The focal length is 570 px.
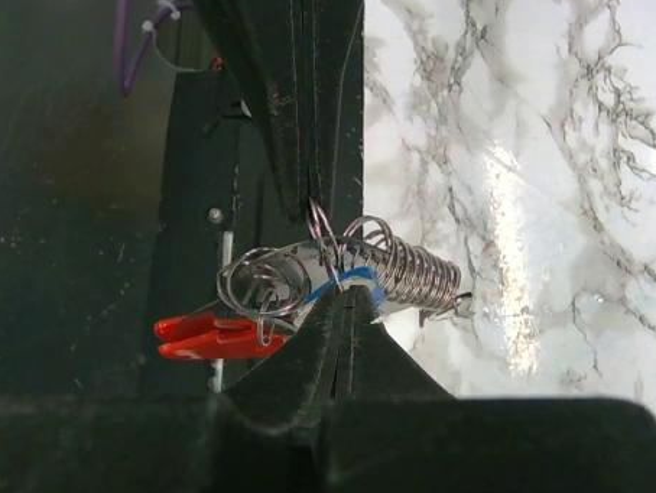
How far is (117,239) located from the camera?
459 mm

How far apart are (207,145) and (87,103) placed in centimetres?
12.5

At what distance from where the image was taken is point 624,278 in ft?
1.253

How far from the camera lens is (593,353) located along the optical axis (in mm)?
372

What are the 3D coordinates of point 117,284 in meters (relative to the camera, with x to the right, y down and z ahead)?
(-0.160, 0.028, 0.447)

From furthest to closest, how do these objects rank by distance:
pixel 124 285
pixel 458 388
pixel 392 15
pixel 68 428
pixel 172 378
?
pixel 392 15, pixel 124 285, pixel 172 378, pixel 458 388, pixel 68 428

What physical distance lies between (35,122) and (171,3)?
160mm

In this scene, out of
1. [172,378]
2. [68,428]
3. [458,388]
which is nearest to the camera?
[68,428]

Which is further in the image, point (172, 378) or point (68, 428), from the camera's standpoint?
point (172, 378)

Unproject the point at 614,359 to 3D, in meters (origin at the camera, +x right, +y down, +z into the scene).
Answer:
(0.192, 0.076, 0.368)

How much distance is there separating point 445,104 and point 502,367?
0.208 metres

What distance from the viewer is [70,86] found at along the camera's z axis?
1.690 ft

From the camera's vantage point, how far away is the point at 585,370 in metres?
0.369

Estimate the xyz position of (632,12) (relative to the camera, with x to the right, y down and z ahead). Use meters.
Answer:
(0.252, -0.194, 0.442)

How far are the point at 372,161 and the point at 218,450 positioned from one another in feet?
1.360

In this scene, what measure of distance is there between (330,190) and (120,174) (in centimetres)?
37.6

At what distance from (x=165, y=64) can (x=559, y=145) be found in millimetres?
342

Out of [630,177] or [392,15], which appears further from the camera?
[392,15]

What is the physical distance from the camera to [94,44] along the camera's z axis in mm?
525

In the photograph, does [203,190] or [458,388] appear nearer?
[458,388]

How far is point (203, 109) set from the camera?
0.481m

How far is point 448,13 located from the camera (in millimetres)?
473

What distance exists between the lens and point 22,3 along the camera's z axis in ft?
1.826
